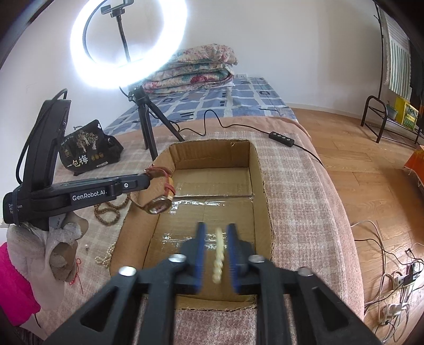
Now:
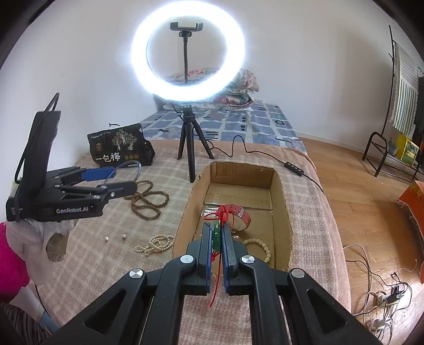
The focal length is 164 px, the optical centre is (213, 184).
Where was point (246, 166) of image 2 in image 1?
[212, 142]
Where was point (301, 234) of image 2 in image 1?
[295, 226]
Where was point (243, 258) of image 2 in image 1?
on the gripper
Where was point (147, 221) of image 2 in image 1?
[107, 226]
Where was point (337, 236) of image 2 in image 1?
[345, 221]
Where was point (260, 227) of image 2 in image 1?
[234, 222]
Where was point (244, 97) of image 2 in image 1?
[222, 72]
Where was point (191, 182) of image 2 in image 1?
hidden
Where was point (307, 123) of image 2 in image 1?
[296, 92]
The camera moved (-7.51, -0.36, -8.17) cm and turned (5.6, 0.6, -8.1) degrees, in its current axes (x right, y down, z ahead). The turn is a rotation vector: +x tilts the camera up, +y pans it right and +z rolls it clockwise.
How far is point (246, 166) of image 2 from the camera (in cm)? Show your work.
Same point in image 1: (212, 142)
Lens distortion: small
With the camera's turn undone = (212, 142) rotated by (-5.6, -0.6, 8.1) degrees = (215, 159)
Shift in x = 215 - 246 = -31 px
Pixels from centre = 215 - 213 = 2 px
Depth = (focal length * move right - pixels from centre * move ahead) / shift = (164 * (-7.51) - 2 * (-8.17)) / (-31) = (-1231.64 - (-16.34)) / (-31) = -1215.3 / (-31) = 39.2 cm
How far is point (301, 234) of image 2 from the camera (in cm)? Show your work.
Same point in image 1: (295, 226)
Lens distortion: too large to triangulate
Depth: about 29.3 cm
